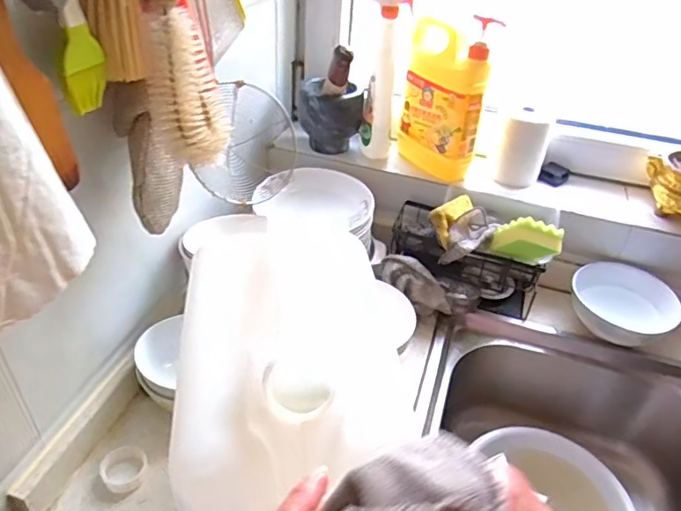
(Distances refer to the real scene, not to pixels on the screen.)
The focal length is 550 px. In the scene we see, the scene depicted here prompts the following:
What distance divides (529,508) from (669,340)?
71.6 cm

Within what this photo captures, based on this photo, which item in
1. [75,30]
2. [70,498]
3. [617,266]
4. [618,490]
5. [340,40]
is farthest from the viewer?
[340,40]

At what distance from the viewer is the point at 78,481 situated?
585 mm

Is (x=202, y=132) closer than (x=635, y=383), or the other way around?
(x=202, y=132)

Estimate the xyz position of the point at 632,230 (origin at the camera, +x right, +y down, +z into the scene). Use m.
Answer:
(0.432, -0.037, 0.795)

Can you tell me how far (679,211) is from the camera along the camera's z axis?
0.764 meters

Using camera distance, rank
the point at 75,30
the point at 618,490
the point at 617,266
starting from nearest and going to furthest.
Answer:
the point at 75,30, the point at 618,490, the point at 617,266

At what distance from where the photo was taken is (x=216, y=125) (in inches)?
17.71

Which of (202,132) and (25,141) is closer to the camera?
(25,141)

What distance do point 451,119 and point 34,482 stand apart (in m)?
0.673

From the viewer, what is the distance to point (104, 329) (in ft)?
1.959

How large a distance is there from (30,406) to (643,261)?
820mm

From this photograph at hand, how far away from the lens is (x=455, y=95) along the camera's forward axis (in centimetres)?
77.7

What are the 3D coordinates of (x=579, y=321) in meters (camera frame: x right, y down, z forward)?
(0.356, 0.098, 0.803)

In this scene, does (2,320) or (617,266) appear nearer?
(2,320)

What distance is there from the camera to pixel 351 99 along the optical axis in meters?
0.862

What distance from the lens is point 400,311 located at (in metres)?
0.712

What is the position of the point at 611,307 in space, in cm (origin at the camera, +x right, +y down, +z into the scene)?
(40.4, 7.8, 80.0)

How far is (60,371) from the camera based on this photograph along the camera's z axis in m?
0.544

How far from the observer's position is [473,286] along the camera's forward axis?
0.816m

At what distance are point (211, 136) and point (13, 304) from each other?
24.1cm

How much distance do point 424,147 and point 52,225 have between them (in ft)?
2.248

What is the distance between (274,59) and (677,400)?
0.768 metres
